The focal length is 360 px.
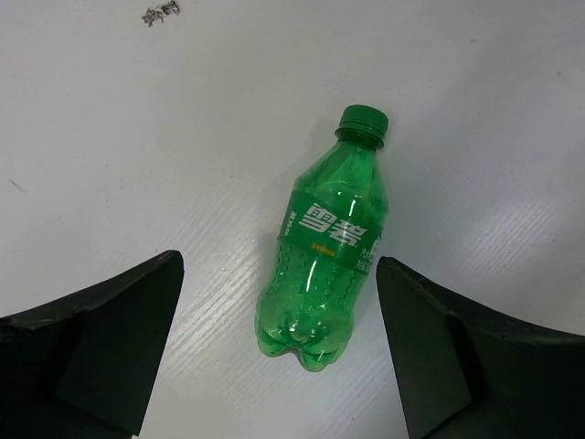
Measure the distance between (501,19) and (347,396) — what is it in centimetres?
28.4

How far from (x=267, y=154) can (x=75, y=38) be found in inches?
6.90

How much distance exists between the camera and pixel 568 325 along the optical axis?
238 millimetres

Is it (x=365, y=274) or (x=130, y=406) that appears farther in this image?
(x=365, y=274)

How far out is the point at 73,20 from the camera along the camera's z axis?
273 millimetres

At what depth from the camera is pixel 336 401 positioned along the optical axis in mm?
249

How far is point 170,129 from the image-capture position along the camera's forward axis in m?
0.264

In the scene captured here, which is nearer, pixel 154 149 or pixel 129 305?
pixel 129 305

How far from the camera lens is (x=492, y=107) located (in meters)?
0.247

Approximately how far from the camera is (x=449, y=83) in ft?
0.819

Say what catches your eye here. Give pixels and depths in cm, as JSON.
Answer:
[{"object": "green cap", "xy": [364, 120], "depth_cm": 21.6}, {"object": "white table", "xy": [137, 137], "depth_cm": 26.6}]

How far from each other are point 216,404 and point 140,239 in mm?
131

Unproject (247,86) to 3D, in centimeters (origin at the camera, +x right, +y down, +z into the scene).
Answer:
(-3.3, -9.9, 26.1)

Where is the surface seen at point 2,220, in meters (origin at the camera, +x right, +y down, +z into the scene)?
(-0.223, -0.002, 0.272)

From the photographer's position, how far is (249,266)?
0.842 ft

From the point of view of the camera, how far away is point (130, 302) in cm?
10.5

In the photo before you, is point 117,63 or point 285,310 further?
point 117,63

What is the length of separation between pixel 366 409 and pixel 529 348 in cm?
22.3
